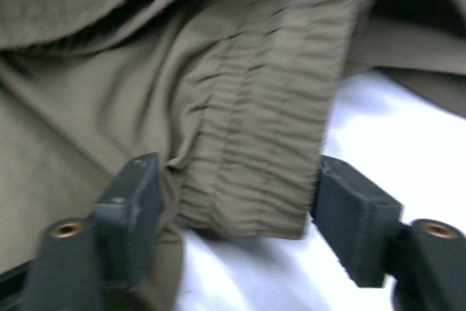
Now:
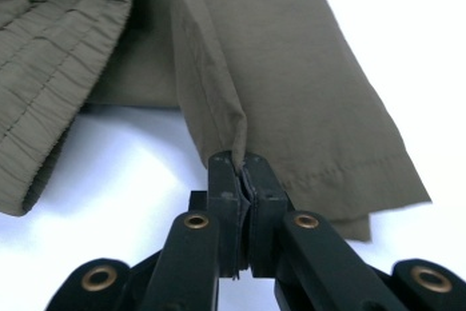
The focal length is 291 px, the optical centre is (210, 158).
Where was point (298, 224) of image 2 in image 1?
on the gripper
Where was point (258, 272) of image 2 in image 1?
on the gripper
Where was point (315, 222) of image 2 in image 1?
on the gripper
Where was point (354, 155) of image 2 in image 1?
out of view
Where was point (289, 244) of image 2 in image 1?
on the gripper
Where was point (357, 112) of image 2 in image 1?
out of view
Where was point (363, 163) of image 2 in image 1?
out of view
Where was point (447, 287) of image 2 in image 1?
on the gripper
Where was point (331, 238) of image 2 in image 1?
on the gripper
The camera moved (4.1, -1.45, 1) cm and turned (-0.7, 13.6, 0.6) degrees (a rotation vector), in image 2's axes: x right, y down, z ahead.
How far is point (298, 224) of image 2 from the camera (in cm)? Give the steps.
Same point in image 1: it moves with the camera, so can't triangulate
Depth by eye ≈ 7.1 cm
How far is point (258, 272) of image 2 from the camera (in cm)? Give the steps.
Same point in image 1: it moves with the camera, so can't triangulate
Depth by eye ≈ 8.4 cm
